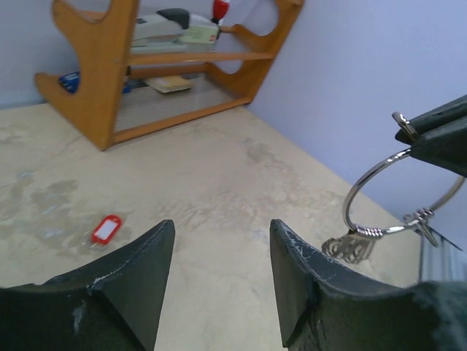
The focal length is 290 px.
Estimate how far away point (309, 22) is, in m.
0.673
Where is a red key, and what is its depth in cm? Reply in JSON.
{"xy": [106, 229], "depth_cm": 35.8}
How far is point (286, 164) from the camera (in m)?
0.657
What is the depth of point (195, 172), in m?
0.511
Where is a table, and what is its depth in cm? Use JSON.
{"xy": [219, 169], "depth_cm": 54.5}
